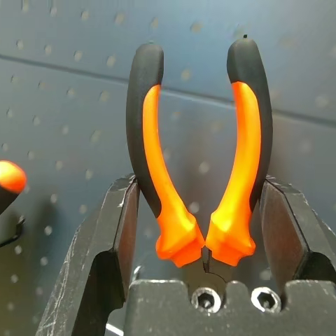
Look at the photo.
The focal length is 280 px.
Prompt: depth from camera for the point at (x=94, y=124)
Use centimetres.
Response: 18.7 cm

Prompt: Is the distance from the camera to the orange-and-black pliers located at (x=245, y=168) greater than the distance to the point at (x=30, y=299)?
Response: no

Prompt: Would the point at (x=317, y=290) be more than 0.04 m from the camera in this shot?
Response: yes

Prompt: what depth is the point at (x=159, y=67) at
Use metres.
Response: 0.121 m

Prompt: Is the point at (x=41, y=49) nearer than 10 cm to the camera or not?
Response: no

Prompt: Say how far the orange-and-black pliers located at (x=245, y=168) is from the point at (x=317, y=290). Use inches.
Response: 2.5 in

